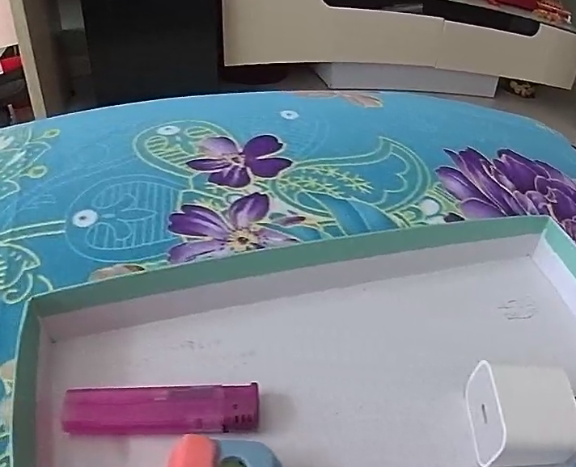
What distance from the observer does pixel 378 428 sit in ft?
0.63

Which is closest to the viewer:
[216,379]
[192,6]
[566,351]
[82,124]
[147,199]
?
[216,379]

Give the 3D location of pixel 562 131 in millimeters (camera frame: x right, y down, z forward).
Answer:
(985, -411, 1564)

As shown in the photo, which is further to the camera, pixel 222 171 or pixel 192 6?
pixel 192 6

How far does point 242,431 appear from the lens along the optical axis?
18.5 cm

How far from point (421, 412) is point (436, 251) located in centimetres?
9.2

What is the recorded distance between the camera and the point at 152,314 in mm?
221

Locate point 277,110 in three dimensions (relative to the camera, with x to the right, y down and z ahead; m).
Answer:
(-0.005, -0.097, 0.380)

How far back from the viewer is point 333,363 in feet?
0.70

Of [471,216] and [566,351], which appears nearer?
[566,351]

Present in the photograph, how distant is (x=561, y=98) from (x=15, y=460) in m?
2.21

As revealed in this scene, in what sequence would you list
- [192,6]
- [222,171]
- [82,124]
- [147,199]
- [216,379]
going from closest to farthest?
[216,379]
[147,199]
[222,171]
[82,124]
[192,6]

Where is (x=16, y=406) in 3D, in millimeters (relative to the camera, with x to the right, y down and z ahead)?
(-99, 61, 154)

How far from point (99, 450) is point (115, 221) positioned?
0.14 metres

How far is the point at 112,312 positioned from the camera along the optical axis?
0.21 meters

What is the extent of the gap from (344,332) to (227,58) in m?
1.18

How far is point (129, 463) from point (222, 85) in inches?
51.02

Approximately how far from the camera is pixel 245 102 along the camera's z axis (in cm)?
38.6

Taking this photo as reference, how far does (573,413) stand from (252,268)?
0.16 meters

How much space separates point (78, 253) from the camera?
0.26m

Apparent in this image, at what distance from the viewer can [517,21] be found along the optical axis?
143.1 cm

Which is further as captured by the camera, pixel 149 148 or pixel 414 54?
pixel 414 54

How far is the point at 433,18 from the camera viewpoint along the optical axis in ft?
4.37
